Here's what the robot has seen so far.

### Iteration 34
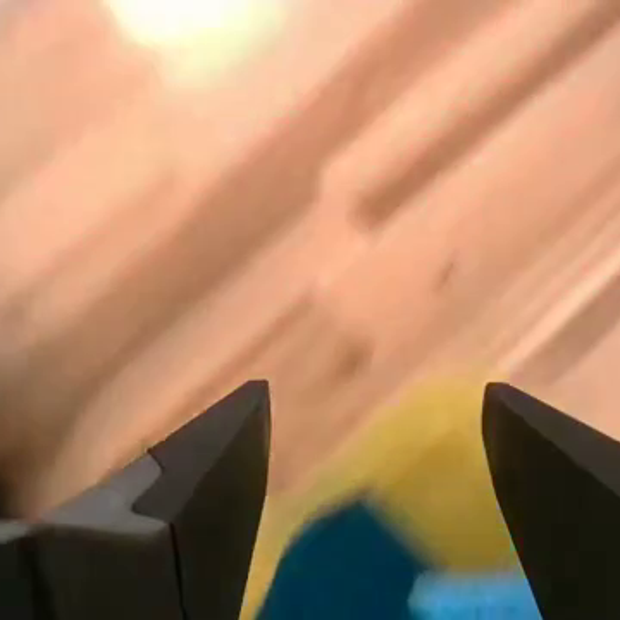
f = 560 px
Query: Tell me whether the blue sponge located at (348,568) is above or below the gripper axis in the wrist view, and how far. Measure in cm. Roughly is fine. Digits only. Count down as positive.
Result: 12
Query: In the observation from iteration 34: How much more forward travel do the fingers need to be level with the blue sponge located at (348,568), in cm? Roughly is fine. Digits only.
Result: 8

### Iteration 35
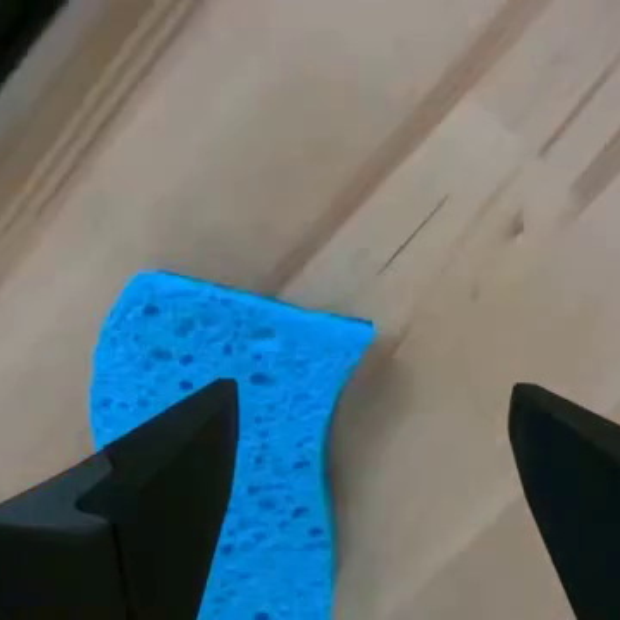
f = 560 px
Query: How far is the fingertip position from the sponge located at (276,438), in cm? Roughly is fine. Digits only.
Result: 4
